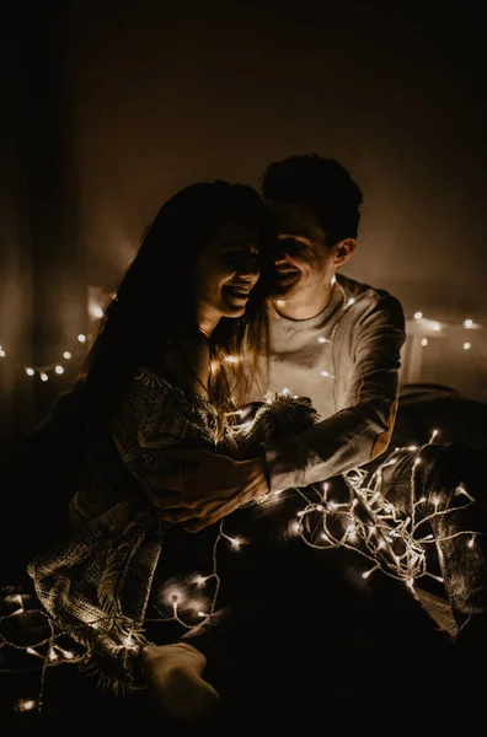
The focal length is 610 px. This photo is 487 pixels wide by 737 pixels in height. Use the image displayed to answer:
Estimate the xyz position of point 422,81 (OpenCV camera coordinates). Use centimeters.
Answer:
(67, -108, 229)

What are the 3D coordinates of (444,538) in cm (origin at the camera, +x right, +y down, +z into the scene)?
(46, 39, 141)

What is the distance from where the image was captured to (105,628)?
1290mm

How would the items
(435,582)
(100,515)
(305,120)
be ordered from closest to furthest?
(100,515)
(435,582)
(305,120)

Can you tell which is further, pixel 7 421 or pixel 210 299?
pixel 7 421

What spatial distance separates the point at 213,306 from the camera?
4.94 feet

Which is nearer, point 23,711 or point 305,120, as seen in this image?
point 23,711

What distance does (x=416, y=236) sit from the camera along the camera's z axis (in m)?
2.41

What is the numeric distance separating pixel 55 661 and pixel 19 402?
1.34 metres

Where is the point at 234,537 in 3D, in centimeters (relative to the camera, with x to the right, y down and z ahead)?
(-2, 37, 135)

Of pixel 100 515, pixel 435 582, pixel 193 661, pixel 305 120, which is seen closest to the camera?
pixel 193 661

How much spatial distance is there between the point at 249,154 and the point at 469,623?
1797mm

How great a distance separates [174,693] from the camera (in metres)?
1.05

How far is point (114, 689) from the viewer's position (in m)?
1.23

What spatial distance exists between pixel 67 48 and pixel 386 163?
1.28 metres

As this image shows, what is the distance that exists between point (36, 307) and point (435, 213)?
1.62m

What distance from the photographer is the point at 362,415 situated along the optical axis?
1.50m

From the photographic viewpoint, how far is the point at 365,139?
233 centimetres

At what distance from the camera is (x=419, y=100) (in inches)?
90.6

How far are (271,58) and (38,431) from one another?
161 centimetres

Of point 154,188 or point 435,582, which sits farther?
point 154,188

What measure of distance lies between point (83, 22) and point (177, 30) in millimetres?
354

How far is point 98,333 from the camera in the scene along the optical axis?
1.60 meters
